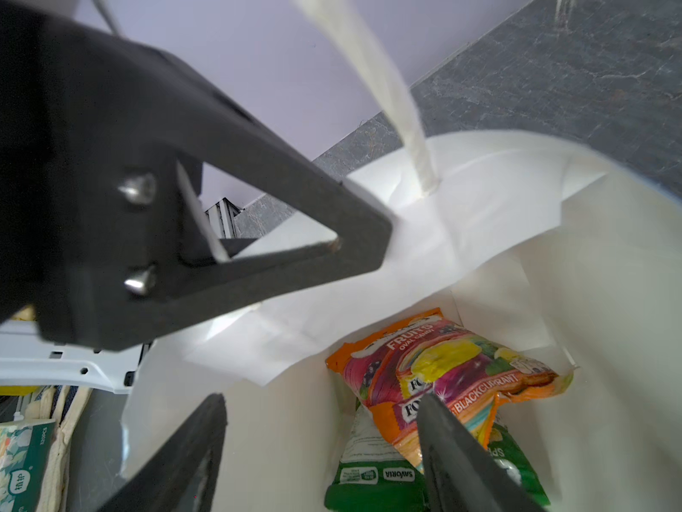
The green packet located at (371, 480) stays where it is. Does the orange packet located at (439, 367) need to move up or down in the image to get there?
Down.
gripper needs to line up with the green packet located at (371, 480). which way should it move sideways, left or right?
Right.
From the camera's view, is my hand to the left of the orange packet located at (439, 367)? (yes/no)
Yes.
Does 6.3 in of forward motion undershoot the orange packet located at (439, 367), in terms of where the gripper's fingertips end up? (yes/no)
No.
